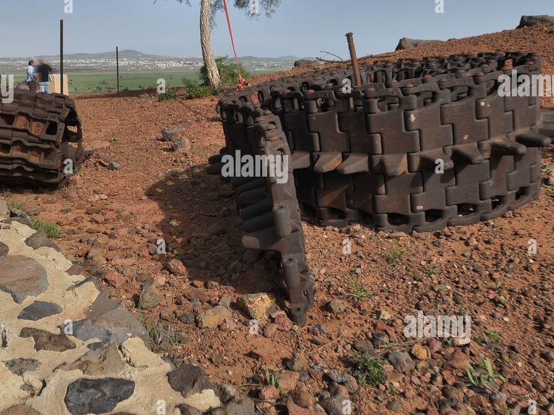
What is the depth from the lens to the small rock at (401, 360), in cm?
297.1
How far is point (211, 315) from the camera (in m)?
3.434
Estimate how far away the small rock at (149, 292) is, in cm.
375.8
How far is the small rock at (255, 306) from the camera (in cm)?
348.2
